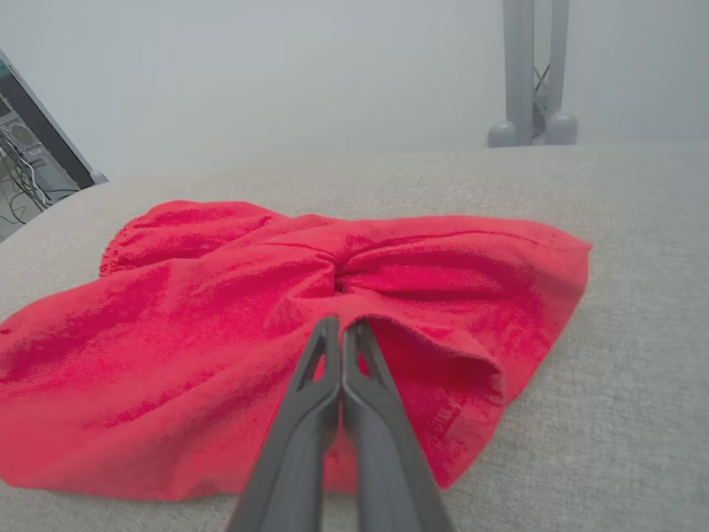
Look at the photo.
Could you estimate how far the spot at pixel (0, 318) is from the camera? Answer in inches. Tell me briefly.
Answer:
From the viewpoint of this photo, the spot at pixel (0, 318) is 12.4 in away.
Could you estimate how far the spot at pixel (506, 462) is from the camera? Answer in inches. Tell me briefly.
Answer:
From the viewpoint of this photo, the spot at pixel (506, 462) is 5.5 in away.
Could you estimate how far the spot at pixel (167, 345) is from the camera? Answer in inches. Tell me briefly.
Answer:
From the viewpoint of this photo, the spot at pixel (167, 345) is 7.1 in away.
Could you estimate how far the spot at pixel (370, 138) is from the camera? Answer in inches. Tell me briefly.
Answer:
From the viewpoint of this photo, the spot at pixel (370, 138) is 26.1 in away.
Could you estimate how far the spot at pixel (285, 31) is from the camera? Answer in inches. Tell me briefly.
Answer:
From the viewpoint of this photo, the spot at pixel (285, 31) is 23.2 in away.
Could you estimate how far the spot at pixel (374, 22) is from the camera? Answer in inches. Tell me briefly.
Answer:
From the viewpoint of this photo, the spot at pixel (374, 22) is 21.5 in away.
